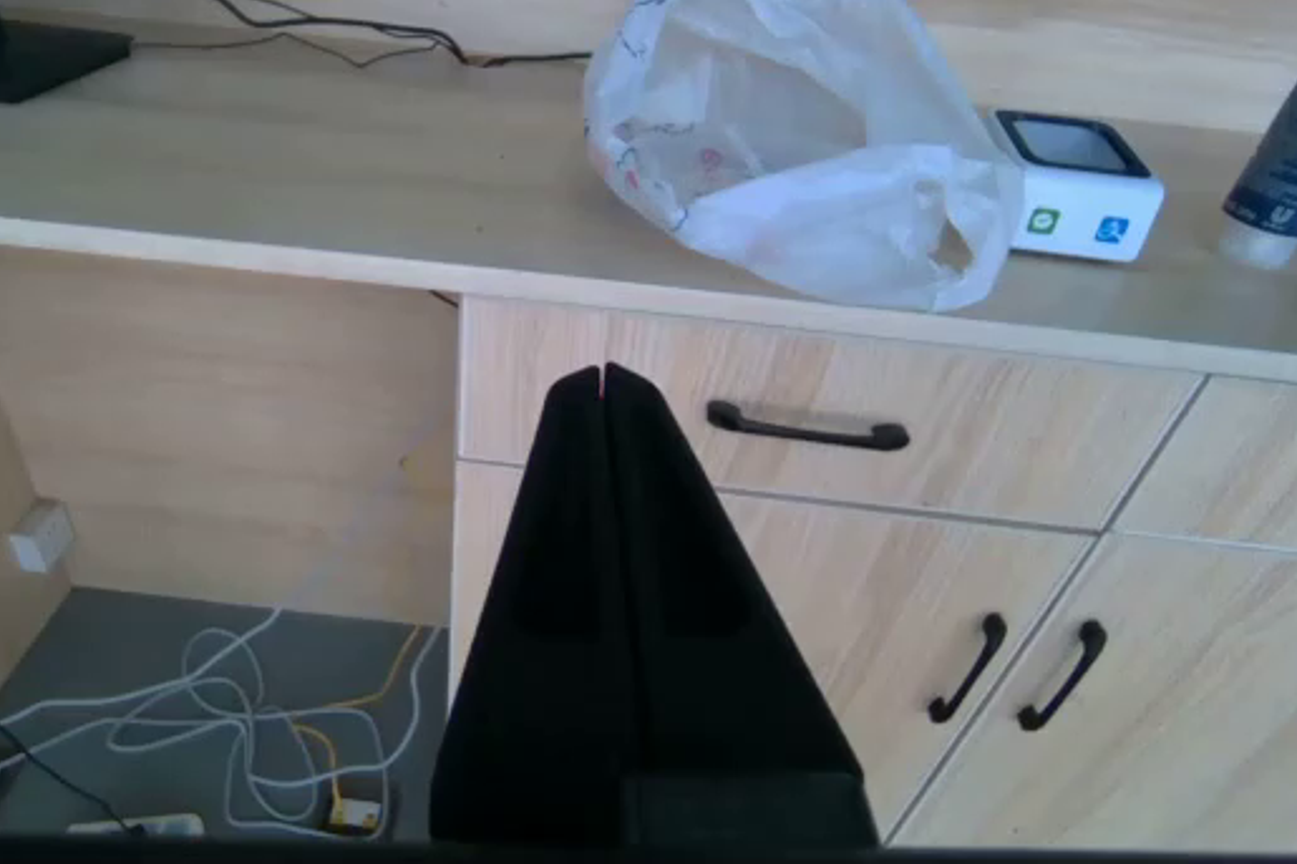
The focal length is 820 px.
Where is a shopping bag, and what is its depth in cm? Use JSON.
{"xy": [809, 122], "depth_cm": 65.9}
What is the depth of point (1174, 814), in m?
0.784
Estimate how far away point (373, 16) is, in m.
0.877
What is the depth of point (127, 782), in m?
1.254
